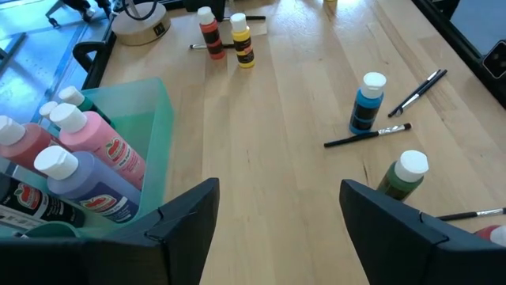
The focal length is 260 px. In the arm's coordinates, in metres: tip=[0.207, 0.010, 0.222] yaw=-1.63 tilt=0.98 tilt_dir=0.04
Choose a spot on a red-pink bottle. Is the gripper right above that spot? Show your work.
Red-pink bottle: at (25, 138)
Going straight down, the gripper lands at: (292, 277)
Offset right in the picture ≈ -0.293 m
Offset up in the picture ≈ 0.126 m
Picture right, in the arm's axes = (cos(yaw), sin(yaw)) = (cos(-1.63), sin(-1.63)) = (-0.059, -0.998)
Picture up, in the arm's axes = (-sin(yaw), cos(yaw)) = (0.998, -0.059)
Move = offset right · picture right + offset up · picture up = -0.293 · (-0.059, -0.998) + 0.126 · (0.998, -0.059) = (0.143, 0.285) m
New position = tip + move = (0.207, 0.010) + (0.143, 0.285) = (0.350, 0.295) m
Distance to move = √(0.143² + 0.285²) = 0.319 m
Lined up (within 0.02 m)? 0.319 ≥ 0.02, so no
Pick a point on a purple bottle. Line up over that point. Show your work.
Purple bottle: at (83, 180)
Going straight down, the gripper lands at: (292, 277)
Offset right in the picture ≈ -0.199 m
Offset up in the picture ≈ 0.069 m
Picture right, in the arm's axes = (cos(yaw), sin(yaw)) = (cos(-1.63), sin(-1.63)) = (-0.059, -0.998)
Picture up, in the arm's axes = (-sin(yaw), cos(yaw)) = (0.998, -0.059)
Move = offset right · picture right + offset up · picture up = -0.199 · (-0.059, -0.998) + 0.069 · (0.998, -0.059) = (0.081, 0.195) m
New position = tip + move = (0.207, 0.010) + (0.081, 0.195) = (0.288, 0.205) m
Distance to move = √(0.081² + 0.195²) = 0.211 m
Already lined up (within 0.02 m)? 0.211 ≥ 0.02, so no
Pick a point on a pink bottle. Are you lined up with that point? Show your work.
Pink bottle: at (88, 134)
Going straight down, the gripper lands at: (292, 277)
Offset right in the picture ≈ -0.215 m
Offset up in the picture ≈ 0.127 m
Picture right, in the arm's axes = (cos(yaw), sin(yaw)) = (cos(-1.63), sin(-1.63)) = (-0.059, -0.998)
Picture up, in the arm's axes = (-sin(yaw), cos(yaw)) = (0.998, -0.059)
Move = offset right · picture right + offset up · picture up = -0.215 · (-0.059, -0.998) + 0.127 · (0.998, -0.059) = (0.139, 0.207) m
New position = tip + move = (0.207, 0.010) + (0.139, 0.207) = (0.346, 0.217) m
Distance to move = √(0.139² + 0.207²) = 0.249 m
Lined up (within 0.02 m)? 0.249 ≥ 0.02, so no
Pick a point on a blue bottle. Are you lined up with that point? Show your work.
Blue bottle: at (368, 101)
Going straight down, the gripper lands at: (292, 277)
Offset right in the picture ≈ 0.117 m
Offset up in the picture ≈ 0.195 m
Picture right, in the arm's axes = (cos(yaw), sin(yaw)) = (cos(-1.63), sin(-1.63)) = (-0.059, -0.998)
Picture up, in the arm's axes = (-sin(yaw), cos(yaw)) = (0.998, -0.059)
Move = offset right · picture right + offset up · picture up = 0.117 · (-0.059, -0.998) + 0.195 · (0.998, -0.059) = (0.188, -0.128) m
New position = tip + move = (0.207, 0.010) + (0.188, -0.128) = (0.395, -0.118) m
Distance to move = √(0.188² + (-0.128)²) = 0.227 m
Lined up (within 0.02 m)? 0.227 ≥ 0.02, so no
